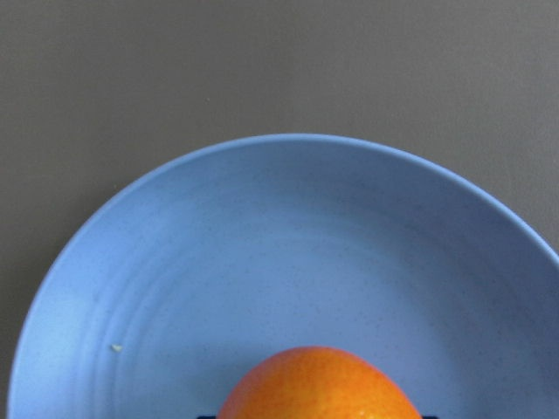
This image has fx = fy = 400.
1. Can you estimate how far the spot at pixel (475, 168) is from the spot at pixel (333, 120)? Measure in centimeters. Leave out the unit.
6.2
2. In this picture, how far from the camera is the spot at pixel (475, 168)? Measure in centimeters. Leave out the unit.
16.6
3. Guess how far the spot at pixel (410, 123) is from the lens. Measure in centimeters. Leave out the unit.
17.0
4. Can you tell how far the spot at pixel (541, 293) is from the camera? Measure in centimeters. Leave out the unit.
14.5
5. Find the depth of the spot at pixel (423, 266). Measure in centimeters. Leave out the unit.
16.5
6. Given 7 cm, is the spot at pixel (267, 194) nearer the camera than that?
No.
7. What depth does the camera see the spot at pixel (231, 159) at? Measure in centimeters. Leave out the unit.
15.6
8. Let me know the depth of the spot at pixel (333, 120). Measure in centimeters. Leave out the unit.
17.5
